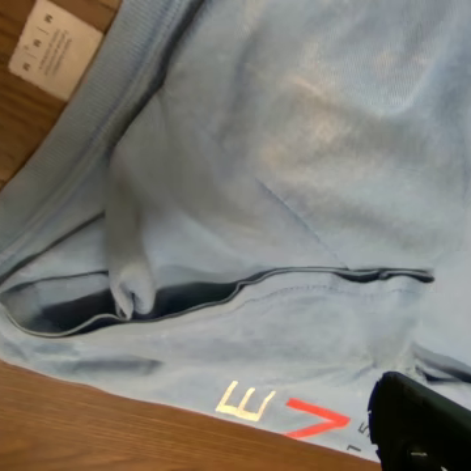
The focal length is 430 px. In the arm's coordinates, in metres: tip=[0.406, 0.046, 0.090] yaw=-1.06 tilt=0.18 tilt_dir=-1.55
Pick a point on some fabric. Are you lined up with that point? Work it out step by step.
Fabric: pixel (285, 223)
Spot straight below the gripper: (135, 202)
Error right in the picture ≈ 0.065 m
Error up in the picture ≈ -0.012 m
Picture right, in the arm's axes = (cos(yaw), sin(yaw)) = (cos(-1.06), sin(-1.06)) = (0.489, -0.872)
Picture up, in the arm's axes = (-sin(yaw), cos(yaw)) = (0.872, 0.489)
Move = error right × picture right + error up × picture up = 0.065 × (0.489, -0.872) + (-0.012) × (0.872, 0.489) = (0.021, -0.063) m
Goal = tip + move = (0.406, 0.046) + (0.021, -0.063) = (0.427, -0.017) m
Distance to move = √(0.021² + (-0.063)²) = 0.066 m
Lined up (within 0.02 m)? 0.066 ≥ 0.02, so no
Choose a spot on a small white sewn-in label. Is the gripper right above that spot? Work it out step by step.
Small white sewn-in label: pixel (59, 41)
Spot straight below the gripper: (135, 202)
Error right in the picture ≈ -0.024 m
Error up in the picture ≈ 0.060 m
Picture right, in the arm's axes = (cos(yaw), sin(yaw)) = (cos(-1.06), sin(-1.06)) = (0.489, -0.872)
Picture up, in the arm's axes = (-sin(yaw), cos(yaw)) = (0.872, 0.489)
Move = error right × picture right + error up × picture up = -0.024 × (0.489, -0.872) + 0.060 × (0.872, 0.489) = (0.041, 0.050) m
Goal = tip + move = (0.406, 0.046) + (0.041, 0.050) = (0.447, 0.096) m
Distance to move = √(0.041² + 0.050²) = 0.065 m
Lined up (within 0.02 m)? 0.065 ≥ 0.02, so no
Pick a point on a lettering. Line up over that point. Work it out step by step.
Lettering: pixel (237, 411)
Spot straight below the gripper: (135, 202)
Error right in the picture ≈ 0.059 m
Error up in the picture ≈ -0.151 m
Picture right, in the arm's axes = (cos(yaw), sin(yaw)) = (cos(-1.06), sin(-1.06)) = (0.489, -0.872)
Picture up, in the arm's axes = (-sin(yaw), cos(yaw)) = (0.872, 0.489)
Move = error right × picture right + error up × picture up = 0.059 × (0.489, -0.872) + (-0.151) × (0.872, 0.489) = (-0.103, -0.125) m
Goal = tip + move = (0.406, 0.046) + (-0.103, -0.125) = (0.303, -0.079) m
Distance to move = √((-0.103)² + (-0.125)²) = 0.162 m
Lined up before moving (within 0.02 m)? 0.162 ≥ 0.02, so no
